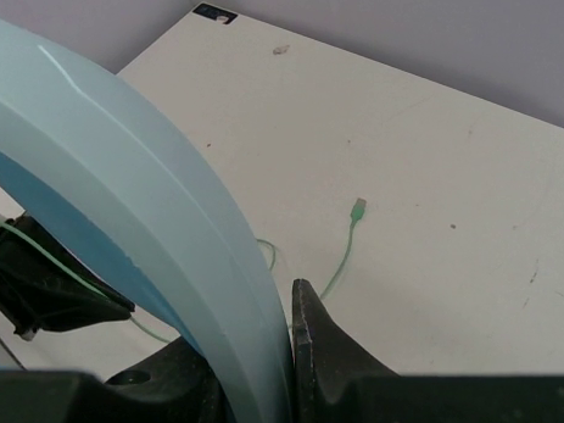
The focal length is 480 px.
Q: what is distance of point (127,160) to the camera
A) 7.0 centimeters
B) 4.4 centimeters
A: A)
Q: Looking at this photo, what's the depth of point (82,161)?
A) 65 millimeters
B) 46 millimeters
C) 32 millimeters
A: A)
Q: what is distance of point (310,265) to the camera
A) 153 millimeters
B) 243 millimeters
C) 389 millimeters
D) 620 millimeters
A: D)
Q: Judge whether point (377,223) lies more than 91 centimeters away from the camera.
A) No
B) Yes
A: A)
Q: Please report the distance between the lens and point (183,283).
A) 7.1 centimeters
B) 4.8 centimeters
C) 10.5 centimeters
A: A)
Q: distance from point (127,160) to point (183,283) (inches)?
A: 0.8 inches
